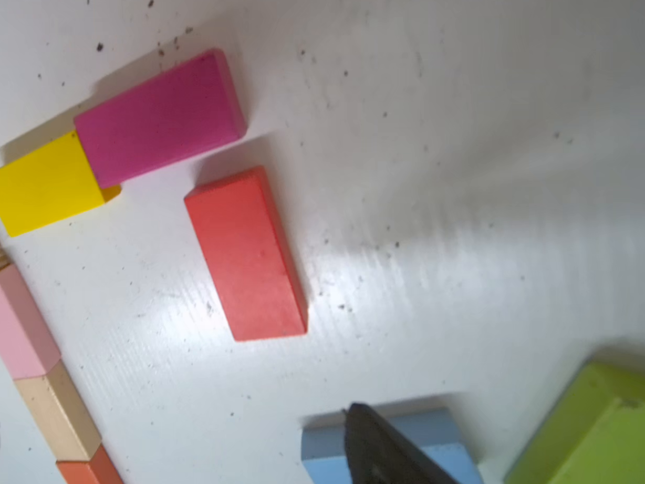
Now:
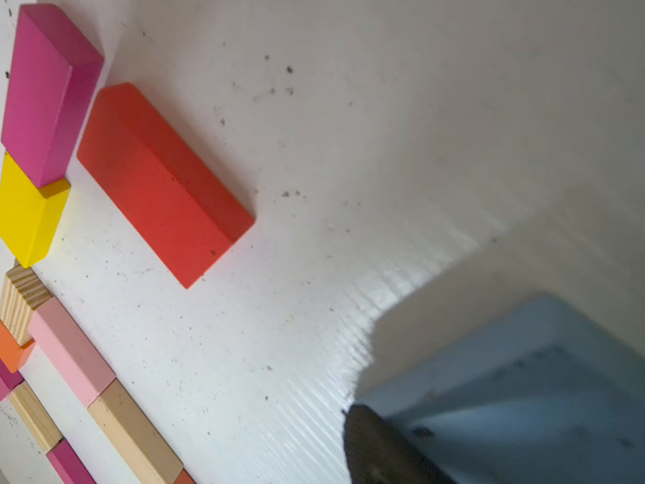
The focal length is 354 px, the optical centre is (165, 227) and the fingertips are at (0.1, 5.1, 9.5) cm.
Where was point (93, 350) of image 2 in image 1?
[44, 328]
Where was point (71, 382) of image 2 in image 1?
[6, 352]
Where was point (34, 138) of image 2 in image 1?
[137, 155]
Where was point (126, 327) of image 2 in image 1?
[108, 325]
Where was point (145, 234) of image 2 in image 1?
[215, 278]
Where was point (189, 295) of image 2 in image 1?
[222, 338]
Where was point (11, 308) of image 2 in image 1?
out of view
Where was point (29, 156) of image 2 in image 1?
[111, 160]
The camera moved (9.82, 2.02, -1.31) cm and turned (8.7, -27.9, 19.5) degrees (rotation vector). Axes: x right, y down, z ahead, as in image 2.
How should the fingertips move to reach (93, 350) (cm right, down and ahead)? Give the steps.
Match in image 1: (44, 328)
Lens distortion: small
Without the rotation = (44, 328) rotated by (-8.7, 27.9, -19.5) degrees = (268, 393)
Shift in x = 268 - 93 = 175 px
Pixels from centre = 268 - 165 = 103 px
Depth = (focal length * move right - pixels from centre * move ahead) / shift = (354 * 9.82 - 103 * (-1.31)) / 175 = (3476.28 - (-134.93)) / 175 = 3611.21 / 175 = 20.6 cm
Right of the camera ~ -4.3 cm
Down from the camera ~ 6.7 cm
Offset = (right, down, depth) - fingertips = (-4.3, 6.7, 20.6) - (0.1, 5.1, 9.5) = (-4.4, 1.6, 11.1) cm
Between the fingers? no
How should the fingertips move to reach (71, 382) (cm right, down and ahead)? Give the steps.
Match in image 1: (6, 352)
Lens distortion: small
Without the rotation = (6, 352) rotated by (-8.7, 27.9, -19.5) degrees = (240, 424)
Shift in x = 240 - 71 = 169 px
Pixels from centre = 240 - 165 = 75 px
Depth = (focal length * move right - pixels from centre * move ahead) / shift = (354 * 9.82 - 75 * (-1.31)) / 169 = (3476.28 - (-98.25)) / 169 = 3574.53 / 169 = 21.2 cm
Right of the camera ~ -5.7 cm
Down from the camera ~ 8.7 cm
Offset = (right, down, depth) - fingertips = (-5.7, 8.7, 21.2) - (0.1, 5.1, 9.5) = (-5.8, 3.6, 11.7) cm
Between the fingers? no
